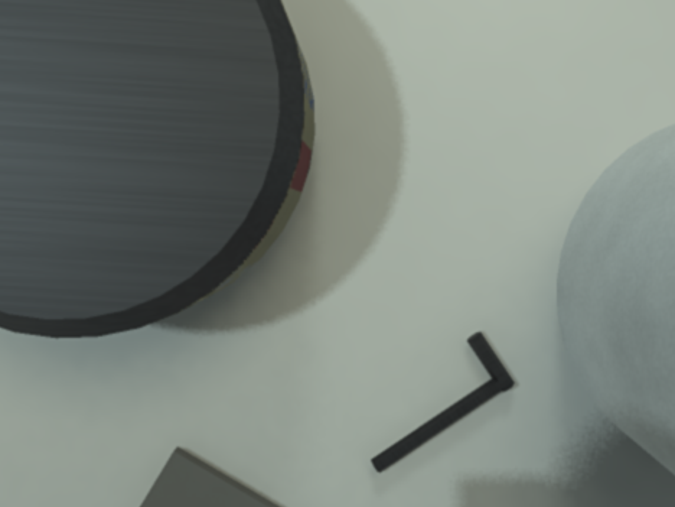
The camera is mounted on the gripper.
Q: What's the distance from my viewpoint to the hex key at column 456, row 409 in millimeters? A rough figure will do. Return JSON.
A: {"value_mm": 163}
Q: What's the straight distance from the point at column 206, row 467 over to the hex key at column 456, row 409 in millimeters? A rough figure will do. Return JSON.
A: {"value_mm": 57}
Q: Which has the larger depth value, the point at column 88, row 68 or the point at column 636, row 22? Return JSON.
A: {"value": "point at column 636, row 22"}
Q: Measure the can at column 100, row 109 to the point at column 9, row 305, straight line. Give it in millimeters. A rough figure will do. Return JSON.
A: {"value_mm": 38}
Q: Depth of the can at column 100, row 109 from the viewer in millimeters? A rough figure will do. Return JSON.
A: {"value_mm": 131}
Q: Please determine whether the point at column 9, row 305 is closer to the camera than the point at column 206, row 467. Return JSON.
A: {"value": true}
